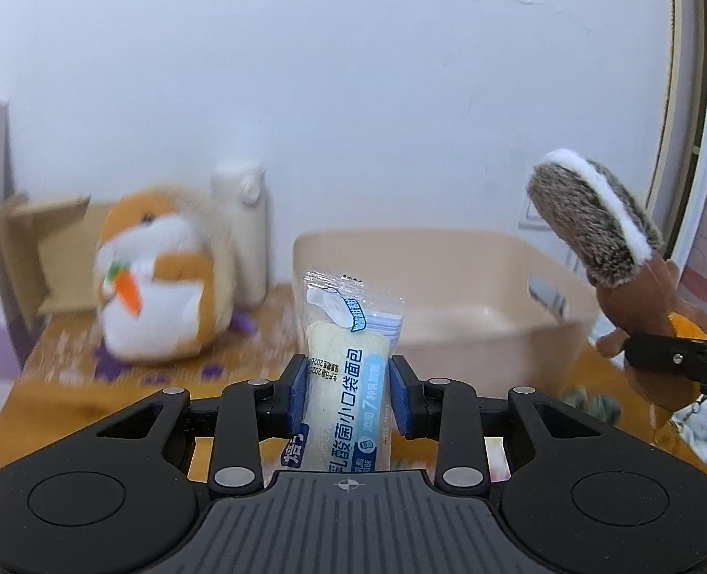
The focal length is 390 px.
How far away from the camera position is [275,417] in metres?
0.098

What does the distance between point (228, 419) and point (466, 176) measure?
0.541m

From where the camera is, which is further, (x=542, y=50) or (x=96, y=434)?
(x=542, y=50)

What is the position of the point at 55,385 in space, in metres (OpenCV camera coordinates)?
(-0.316, 0.109, 0.312)

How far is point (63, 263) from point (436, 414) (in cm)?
51.3

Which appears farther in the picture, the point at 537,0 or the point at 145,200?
the point at 537,0

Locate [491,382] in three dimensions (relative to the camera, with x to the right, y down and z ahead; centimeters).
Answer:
(11.7, 8.1, 30.7)

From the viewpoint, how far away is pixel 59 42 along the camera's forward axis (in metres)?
0.303

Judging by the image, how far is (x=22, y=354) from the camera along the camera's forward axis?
366mm

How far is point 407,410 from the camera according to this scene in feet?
0.345

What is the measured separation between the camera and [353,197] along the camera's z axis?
1.700 feet

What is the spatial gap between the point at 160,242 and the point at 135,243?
2.5 cm

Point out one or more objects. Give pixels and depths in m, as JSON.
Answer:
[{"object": "open beige plastic container", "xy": [453, 316], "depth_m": 0.503}, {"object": "white bottle", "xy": [244, 232], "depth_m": 0.433}, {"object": "carrot", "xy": [128, 292], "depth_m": 0.312}, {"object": "wooden table", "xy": [28, 398], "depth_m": 0.285}]

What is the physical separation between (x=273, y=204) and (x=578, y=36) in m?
0.574

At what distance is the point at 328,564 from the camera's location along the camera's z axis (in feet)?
0.141

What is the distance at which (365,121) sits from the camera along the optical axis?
47.1 centimetres

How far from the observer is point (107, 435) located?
0.072 m

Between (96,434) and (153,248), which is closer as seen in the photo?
(96,434)
